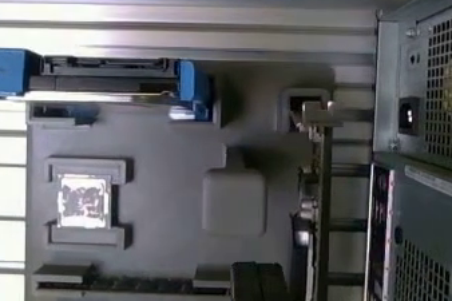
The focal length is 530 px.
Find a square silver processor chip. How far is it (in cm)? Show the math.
Pixel: (83, 201)
Edge pixels: (84, 175), (84, 228)
Size in the image = 228 - 175 = 53 px
Real size: about 3.6 cm
Distance = focal length * real size / size in the image = 530 * 3.6 / 53 = 36.0 cm
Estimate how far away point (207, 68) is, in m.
0.373
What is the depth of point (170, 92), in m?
0.226
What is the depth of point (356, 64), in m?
0.375
